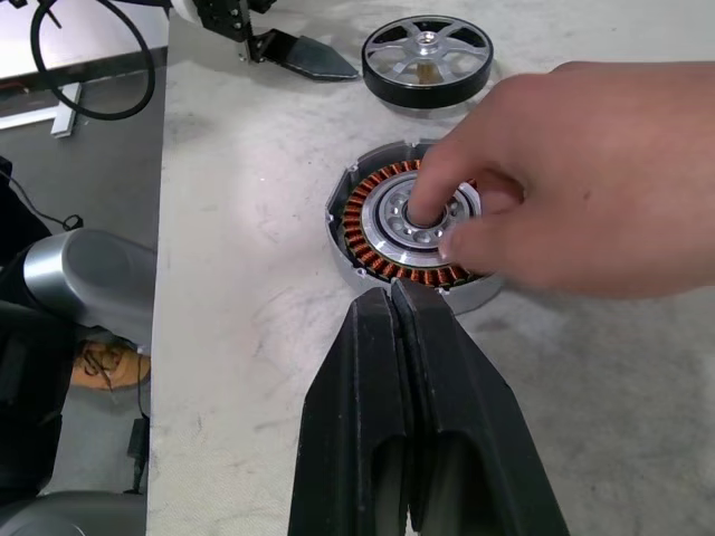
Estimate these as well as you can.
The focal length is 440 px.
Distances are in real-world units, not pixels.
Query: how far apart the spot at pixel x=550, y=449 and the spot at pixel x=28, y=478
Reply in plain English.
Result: I get 34.4cm.
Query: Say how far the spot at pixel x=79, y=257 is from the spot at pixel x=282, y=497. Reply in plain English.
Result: Estimated: 30.4cm.
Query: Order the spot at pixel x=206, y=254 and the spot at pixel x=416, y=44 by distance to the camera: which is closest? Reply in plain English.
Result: The spot at pixel x=206, y=254 is closer.
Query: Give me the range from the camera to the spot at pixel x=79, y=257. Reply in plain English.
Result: Looks like 37.4cm.
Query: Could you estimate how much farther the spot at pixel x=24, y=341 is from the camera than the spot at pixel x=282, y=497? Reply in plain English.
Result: By about 14.9cm.
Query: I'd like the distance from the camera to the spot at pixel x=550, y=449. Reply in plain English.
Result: I'd estimate 17.3cm.
